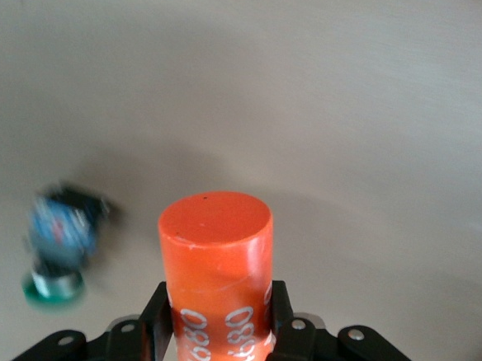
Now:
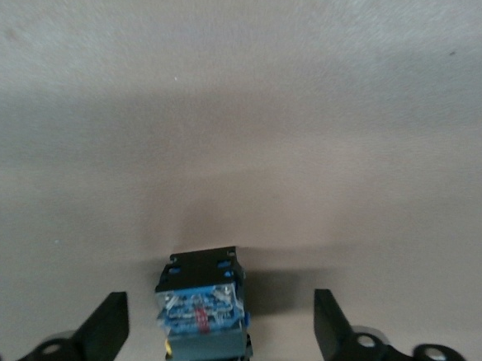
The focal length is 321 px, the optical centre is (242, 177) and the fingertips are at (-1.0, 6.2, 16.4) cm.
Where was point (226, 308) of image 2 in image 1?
[74, 228]
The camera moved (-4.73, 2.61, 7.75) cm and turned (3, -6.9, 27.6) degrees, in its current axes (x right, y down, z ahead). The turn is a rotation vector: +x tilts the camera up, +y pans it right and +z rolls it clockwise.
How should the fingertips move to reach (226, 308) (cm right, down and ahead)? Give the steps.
Match in image 1: (74, 228)
Lens distortion: small
Corrected for the turn = (74, 228) rotated by (-3, 6.9, -27.6) degrees = (161, 303)
Parallax in x = 161 - 226 = -65 px
Pixels from centre = 161 - 242 = -81 px
Depth = (focal length * move right - pixels from centre * move ahead) / parallax = (321 * (-4.73) - (-81) * 7.75) / (-65) = (-1518.33 - (-627.75)) / (-65) = -890.58 / (-65) = 13.7 cm
Right of the camera = (x - centre x) * depth / focal length = (226 - 242) * 13.7 / 321 = -0.7 cm
Down from the camera = (y - centre y) * depth / focal length = (308 - 177) * 13.7 / 321 = 5.6 cm
From the fingertips = (right, down, depth) - fingertips = (-0.7, 5.6, 13.7) - (-1.0, 6.2, 16.4) = (0.3, -0.6, -2.7) cm
If I closed now, would that point be between the fingertips? maybe
